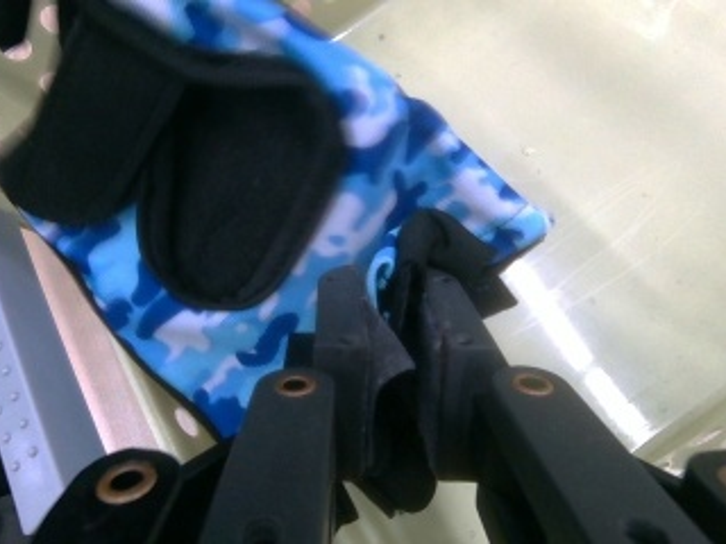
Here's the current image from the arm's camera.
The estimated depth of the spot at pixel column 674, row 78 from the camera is 17.6 cm.
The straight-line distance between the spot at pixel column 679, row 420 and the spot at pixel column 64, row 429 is 15.3 cm.
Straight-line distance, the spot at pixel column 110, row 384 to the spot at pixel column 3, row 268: 3.6 cm.
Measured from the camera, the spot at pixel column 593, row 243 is 16.2 cm away.
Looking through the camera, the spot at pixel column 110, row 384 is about 11.2 cm away.
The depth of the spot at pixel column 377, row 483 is 8.4 cm.
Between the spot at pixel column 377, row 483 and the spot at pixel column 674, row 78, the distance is 17.4 cm.
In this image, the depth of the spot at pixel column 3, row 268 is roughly 10.7 cm.
